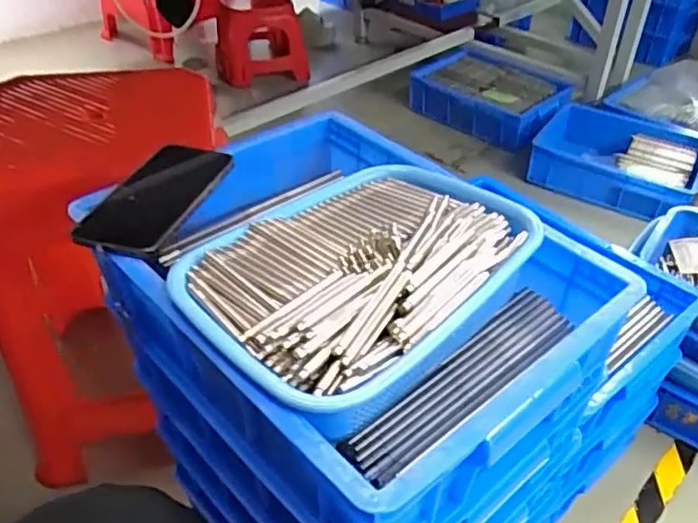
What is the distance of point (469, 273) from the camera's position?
1.479ft

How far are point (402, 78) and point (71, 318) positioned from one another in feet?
4.34

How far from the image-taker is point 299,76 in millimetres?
1921

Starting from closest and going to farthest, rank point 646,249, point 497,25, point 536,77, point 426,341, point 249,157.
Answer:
point 426,341
point 249,157
point 646,249
point 536,77
point 497,25

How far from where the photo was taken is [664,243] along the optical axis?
968 millimetres

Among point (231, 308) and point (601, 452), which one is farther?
point (601, 452)

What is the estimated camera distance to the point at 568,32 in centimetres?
221.4

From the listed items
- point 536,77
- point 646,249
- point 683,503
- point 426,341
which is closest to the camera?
point 426,341

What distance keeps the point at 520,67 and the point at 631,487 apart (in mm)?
1410

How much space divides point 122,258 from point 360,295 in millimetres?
195

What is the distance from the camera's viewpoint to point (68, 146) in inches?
28.70

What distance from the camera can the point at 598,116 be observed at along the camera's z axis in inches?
65.65

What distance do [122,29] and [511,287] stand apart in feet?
5.93

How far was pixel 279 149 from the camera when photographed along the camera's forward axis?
2.112ft

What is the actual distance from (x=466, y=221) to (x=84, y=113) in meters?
0.50

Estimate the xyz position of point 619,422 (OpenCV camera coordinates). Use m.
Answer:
(0.356, 0.212, 0.756)

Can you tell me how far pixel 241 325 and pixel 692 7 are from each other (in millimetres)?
2327

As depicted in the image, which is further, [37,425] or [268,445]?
[37,425]

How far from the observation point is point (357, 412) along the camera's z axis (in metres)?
0.44

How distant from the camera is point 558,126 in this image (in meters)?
1.65

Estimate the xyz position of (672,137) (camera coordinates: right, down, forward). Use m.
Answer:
(0.828, -0.313, 1.529)

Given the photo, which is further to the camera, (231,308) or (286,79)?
(286,79)

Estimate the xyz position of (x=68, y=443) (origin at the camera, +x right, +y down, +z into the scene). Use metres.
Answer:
(-0.389, 0.256, 0.861)
